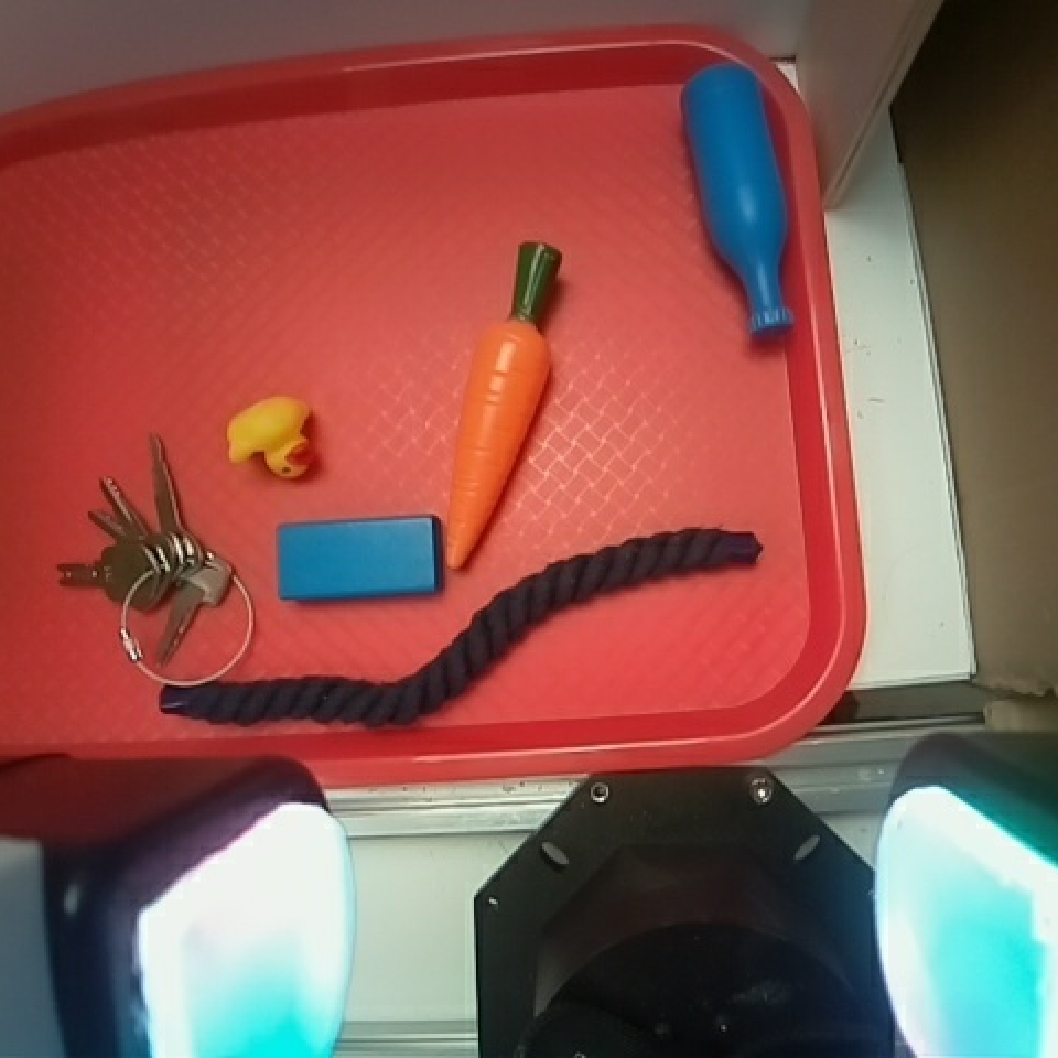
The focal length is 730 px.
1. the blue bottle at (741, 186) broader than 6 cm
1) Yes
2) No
2) No
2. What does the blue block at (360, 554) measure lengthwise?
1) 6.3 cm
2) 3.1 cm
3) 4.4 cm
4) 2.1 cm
1) 6.3 cm
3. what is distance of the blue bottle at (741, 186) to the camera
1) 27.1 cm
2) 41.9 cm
1) 27.1 cm
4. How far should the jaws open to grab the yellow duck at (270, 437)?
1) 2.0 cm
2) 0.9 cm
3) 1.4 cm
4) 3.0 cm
4) 3.0 cm
